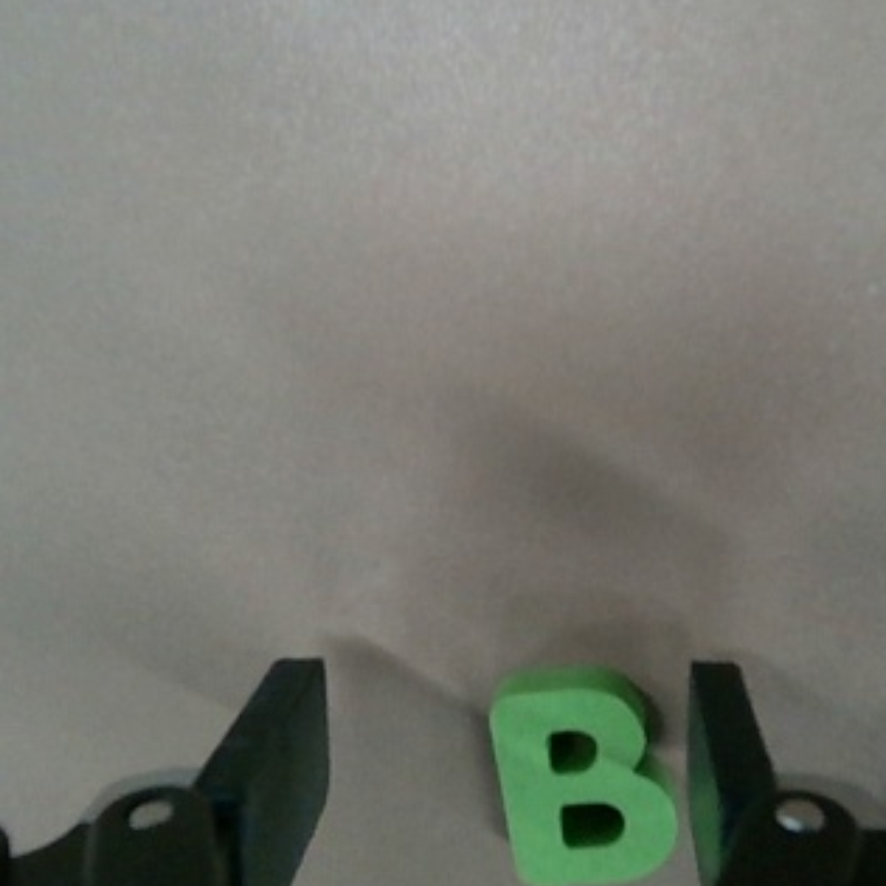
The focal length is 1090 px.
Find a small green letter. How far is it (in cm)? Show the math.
Pixel: (592, 808)
Edges: (565, 670), (602, 884)
Apparent span = √((602 - 565)² + (884 - 670)²) = 217 px
Real span ≈ 3.3 cm
Distance = focal length · real span / apparent span = 1090 · 3.3 / 217 = 16.6 cm
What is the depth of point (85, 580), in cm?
17.0
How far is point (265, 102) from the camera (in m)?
0.156
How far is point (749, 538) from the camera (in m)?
0.159
